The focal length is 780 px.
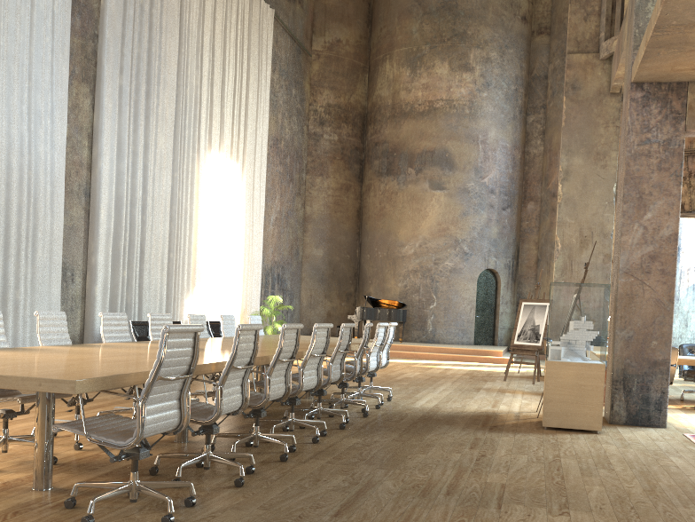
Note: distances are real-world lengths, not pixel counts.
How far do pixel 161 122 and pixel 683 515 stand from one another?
40.2 ft

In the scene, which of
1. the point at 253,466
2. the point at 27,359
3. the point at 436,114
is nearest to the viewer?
the point at 27,359

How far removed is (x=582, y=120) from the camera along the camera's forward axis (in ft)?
52.1

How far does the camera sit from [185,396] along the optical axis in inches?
169

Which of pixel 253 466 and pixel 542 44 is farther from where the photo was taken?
pixel 542 44

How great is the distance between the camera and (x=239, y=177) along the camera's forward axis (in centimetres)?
1861

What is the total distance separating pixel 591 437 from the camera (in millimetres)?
7641

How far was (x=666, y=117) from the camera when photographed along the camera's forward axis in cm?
887

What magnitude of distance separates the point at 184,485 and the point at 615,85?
13398 millimetres

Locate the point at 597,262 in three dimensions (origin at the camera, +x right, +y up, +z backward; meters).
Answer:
(4.98, -0.04, -15.57)

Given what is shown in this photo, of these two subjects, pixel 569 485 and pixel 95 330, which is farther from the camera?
pixel 95 330

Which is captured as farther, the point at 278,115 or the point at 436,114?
the point at 436,114

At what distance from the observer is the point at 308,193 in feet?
79.4

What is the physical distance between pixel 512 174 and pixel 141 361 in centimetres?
2022

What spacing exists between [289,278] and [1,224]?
12.8 metres

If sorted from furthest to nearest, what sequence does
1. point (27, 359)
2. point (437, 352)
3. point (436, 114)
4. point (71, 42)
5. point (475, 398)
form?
1. point (436, 114)
2. point (437, 352)
3. point (71, 42)
4. point (475, 398)
5. point (27, 359)

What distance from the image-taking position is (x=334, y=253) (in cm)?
2446

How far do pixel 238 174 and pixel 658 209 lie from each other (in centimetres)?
1140

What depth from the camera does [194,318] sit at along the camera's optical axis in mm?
8708

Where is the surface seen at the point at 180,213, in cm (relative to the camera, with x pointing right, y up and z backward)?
(-327, 91, -1541)

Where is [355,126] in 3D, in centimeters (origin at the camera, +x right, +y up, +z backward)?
(24, 420, -2512)

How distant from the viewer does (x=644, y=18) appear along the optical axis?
9.02m

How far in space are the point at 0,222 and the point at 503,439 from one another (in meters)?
7.18
